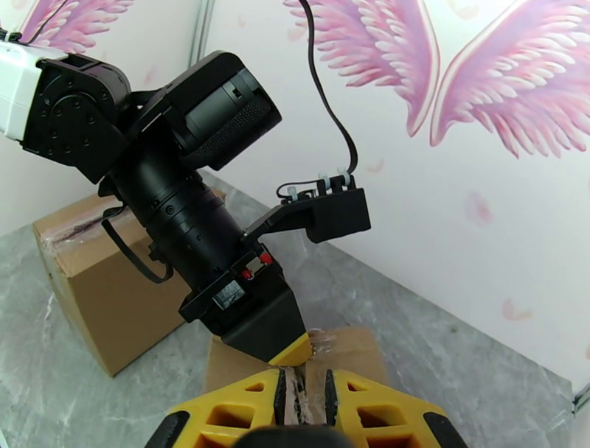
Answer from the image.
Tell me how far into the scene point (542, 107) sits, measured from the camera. 33.7 cm
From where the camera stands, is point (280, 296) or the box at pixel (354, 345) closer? point (280, 296)
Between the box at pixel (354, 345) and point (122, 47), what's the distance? 75.2 cm
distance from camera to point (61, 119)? 12.0 cm
